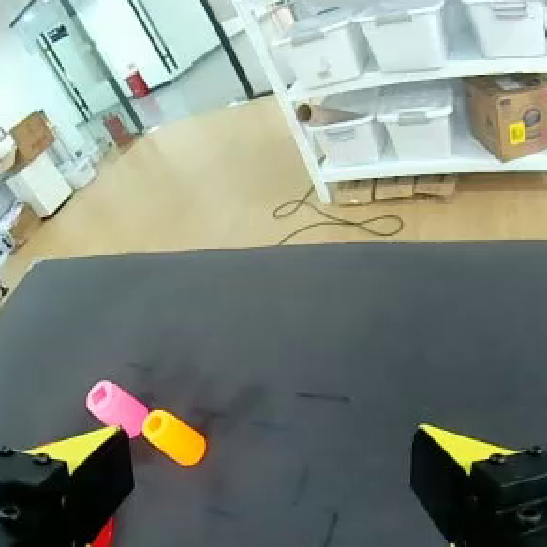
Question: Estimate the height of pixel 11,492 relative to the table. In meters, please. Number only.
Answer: 0.228

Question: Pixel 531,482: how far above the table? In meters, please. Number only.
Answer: 0.186

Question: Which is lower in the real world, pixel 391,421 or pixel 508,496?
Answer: pixel 391,421

